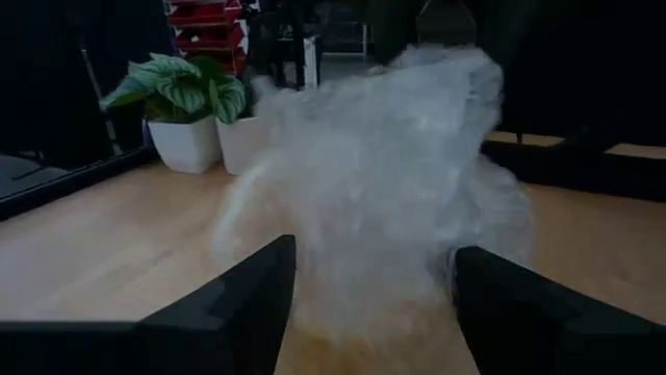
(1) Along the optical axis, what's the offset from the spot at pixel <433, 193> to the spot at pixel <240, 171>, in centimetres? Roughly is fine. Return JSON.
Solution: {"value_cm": 32}
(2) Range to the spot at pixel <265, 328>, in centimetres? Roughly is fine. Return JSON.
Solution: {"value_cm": 8}
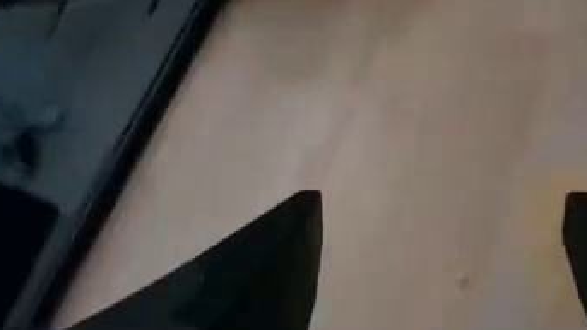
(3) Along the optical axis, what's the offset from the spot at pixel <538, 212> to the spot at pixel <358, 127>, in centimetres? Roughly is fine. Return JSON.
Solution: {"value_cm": 10}
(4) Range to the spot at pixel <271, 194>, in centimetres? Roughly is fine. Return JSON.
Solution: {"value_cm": 39}
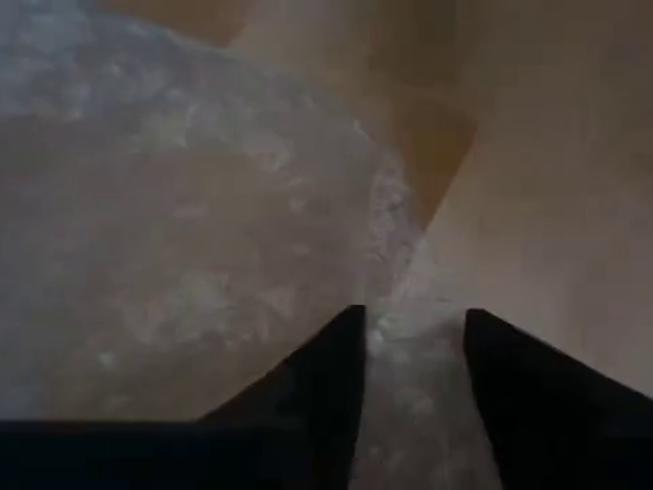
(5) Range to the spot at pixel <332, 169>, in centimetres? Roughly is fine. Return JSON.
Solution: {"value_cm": 11}
